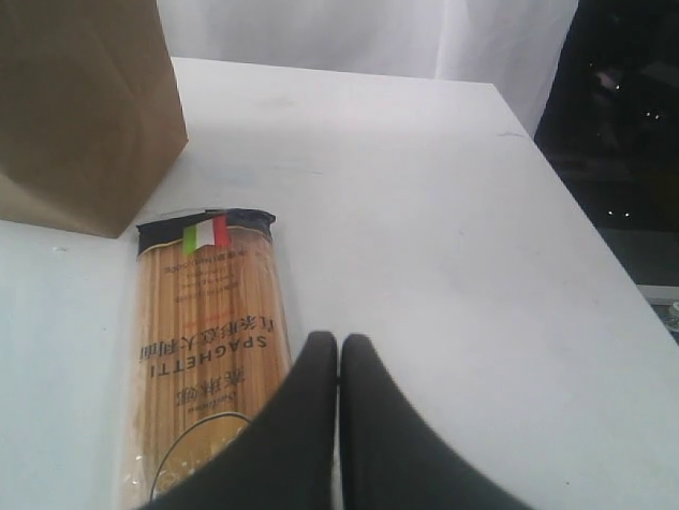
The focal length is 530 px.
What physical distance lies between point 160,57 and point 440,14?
18.03 inches

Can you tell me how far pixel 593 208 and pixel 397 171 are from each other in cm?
142.7

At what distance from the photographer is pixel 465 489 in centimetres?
6.5

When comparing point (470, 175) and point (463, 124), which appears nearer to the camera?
point (470, 175)

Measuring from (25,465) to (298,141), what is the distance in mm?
365

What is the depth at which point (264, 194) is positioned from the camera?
0.446 metres

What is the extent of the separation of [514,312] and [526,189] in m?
0.176

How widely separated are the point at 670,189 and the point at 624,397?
185.2 centimetres

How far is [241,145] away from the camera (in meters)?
0.512

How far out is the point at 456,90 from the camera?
2.221 feet

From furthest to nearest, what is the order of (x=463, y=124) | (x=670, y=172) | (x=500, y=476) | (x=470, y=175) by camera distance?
(x=670, y=172), (x=463, y=124), (x=470, y=175), (x=500, y=476)

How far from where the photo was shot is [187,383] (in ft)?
0.864

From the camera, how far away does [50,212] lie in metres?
0.373

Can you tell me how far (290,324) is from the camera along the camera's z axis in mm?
333

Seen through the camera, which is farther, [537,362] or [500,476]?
[537,362]

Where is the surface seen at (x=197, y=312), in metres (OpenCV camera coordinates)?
(-0.079, 0.032, 0.299)

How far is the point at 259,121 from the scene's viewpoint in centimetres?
55.6

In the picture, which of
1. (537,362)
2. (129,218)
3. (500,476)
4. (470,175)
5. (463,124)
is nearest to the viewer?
(500,476)

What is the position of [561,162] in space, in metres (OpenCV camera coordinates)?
(0.764, -0.318, 1.821)

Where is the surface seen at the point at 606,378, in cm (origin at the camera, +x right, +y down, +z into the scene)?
(15.9, 7.3, 32.1)

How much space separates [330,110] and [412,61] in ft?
0.768

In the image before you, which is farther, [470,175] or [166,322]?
[470,175]

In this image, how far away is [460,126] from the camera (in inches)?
23.38
